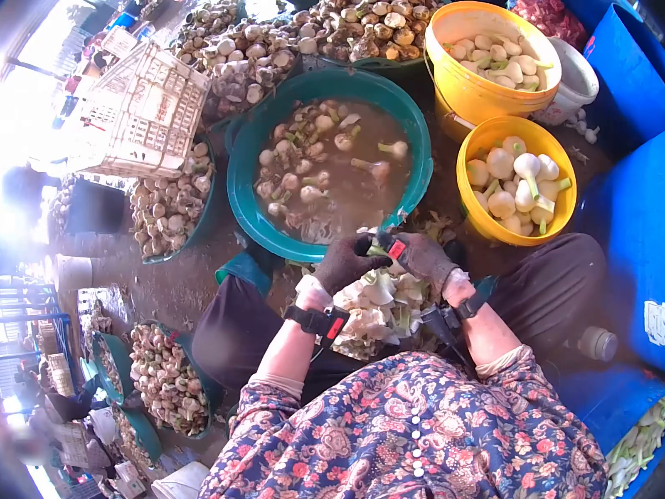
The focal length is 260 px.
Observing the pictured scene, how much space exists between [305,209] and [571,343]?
853mm

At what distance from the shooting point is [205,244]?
94.1 centimetres

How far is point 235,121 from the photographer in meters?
0.65

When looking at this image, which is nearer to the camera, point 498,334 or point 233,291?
point 498,334

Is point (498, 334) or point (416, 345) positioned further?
point (416, 345)

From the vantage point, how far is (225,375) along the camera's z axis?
1.389 ft

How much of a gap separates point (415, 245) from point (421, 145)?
1.013 ft

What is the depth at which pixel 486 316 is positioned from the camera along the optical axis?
0.31 meters

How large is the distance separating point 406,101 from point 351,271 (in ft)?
1.48

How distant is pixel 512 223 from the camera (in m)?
0.42

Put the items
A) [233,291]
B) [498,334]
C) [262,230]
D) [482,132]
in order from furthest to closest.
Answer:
[262,230], [233,291], [482,132], [498,334]

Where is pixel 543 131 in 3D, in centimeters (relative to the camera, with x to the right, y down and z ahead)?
(45.1, -25.9, 36.7)

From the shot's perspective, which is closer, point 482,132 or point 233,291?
point 482,132

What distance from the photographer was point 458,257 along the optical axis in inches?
24.62

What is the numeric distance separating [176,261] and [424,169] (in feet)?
3.44

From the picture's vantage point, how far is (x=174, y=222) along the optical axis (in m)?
0.72

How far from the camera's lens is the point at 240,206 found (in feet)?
2.26

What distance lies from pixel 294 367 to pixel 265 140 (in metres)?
0.65

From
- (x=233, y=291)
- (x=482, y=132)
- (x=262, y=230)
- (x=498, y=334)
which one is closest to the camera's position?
(x=498, y=334)

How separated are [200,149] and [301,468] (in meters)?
0.88

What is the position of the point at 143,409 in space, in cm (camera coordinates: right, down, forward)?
(-148.2, 122.0, 128.0)

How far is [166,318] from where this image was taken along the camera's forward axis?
101.8 centimetres

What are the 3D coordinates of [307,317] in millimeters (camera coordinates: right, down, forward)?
(-37, 99, 366)
